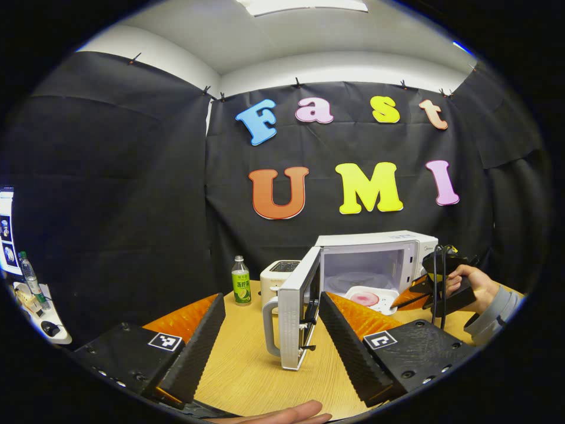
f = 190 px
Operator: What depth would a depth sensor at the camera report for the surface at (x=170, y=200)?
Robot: 0.790 meters
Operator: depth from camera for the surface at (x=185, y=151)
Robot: 0.867 meters
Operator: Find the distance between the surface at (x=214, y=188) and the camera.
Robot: 0.995 meters
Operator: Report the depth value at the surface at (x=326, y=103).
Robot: 0.944 meters
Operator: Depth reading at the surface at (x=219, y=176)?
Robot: 0.999 meters
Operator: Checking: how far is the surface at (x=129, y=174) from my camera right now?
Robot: 0.598 meters
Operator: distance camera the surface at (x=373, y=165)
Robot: 0.870 meters
